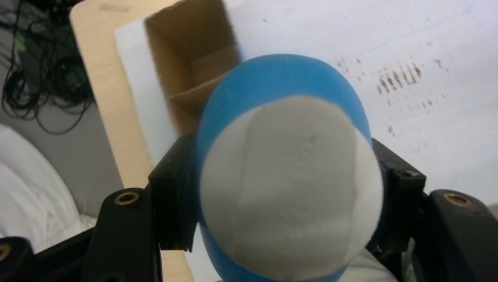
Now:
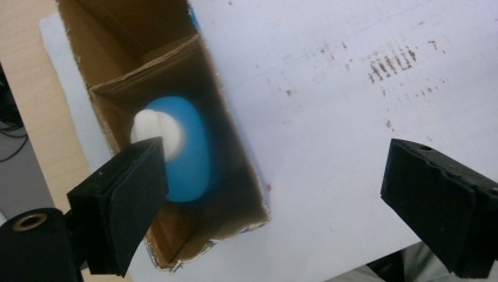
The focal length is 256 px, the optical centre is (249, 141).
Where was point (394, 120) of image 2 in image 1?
[395, 127]
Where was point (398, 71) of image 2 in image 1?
[404, 85]
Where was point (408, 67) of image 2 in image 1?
[412, 82]
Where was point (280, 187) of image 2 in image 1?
hidden
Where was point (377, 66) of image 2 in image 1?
[385, 79]
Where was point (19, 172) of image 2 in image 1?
[74, 143]
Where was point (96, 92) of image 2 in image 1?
[171, 100]
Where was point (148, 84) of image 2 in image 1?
[203, 93]
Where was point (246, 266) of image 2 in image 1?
hidden
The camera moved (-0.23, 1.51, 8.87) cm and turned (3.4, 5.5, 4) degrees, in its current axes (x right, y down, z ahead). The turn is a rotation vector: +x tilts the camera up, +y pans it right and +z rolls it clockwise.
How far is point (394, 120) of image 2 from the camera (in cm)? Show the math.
Match in image 1: (395, 127)
Lens distortion: small
With the camera's turn undone = (395, 127) rotated by (-3.4, -5.5, -4) degrees = (363, 134)
Disparity in x = 363 - 394 = -31 px
Pixels from centre = 363 - 249 = 114 px
Depth = (focal length * move right - pixels from centre * move ahead) / disparity = (256 * (-0.23) - 114 * 8.87) / (-31) = (-58.88 - 1011.18) / (-31) = -1070.06 / (-31) = 34.5 cm
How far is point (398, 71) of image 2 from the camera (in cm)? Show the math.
Match in image 1: (404, 85)
Lens distortion: small
With the camera's turn undone = (404, 85) rotated by (-3.4, -5.5, -4) degrees = (367, 94)
Disparity in x = 367 - 398 = -31 px
Pixels from centre = 367 - 249 = 118 px
Depth = (focal length * move right - pixels from centre * move ahead) / disparity = (256 * (-0.23) - 118 * 8.87) / (-31) = (-58.88 - 1046.66) / (-31) = -1105.54 / (-31) = 35.7 cm
